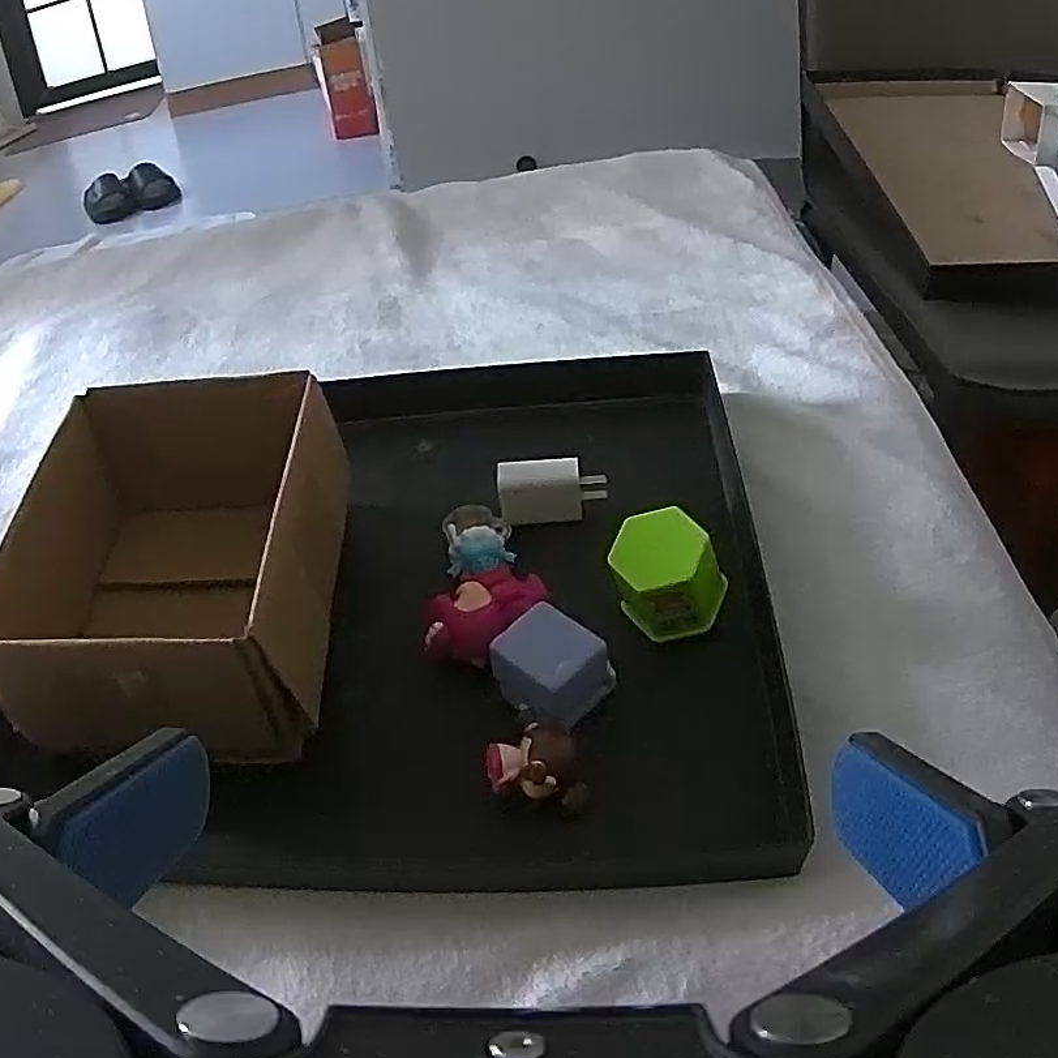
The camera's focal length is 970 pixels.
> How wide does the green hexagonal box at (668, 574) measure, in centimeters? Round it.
5 cm
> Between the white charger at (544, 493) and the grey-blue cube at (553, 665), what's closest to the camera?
The grey-blue cube is nearer.
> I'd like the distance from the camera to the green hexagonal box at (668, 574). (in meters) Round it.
It's 0.45 m away.
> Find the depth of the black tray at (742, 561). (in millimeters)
509 mm.
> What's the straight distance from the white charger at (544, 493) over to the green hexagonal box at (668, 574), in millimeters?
approx 107 mm
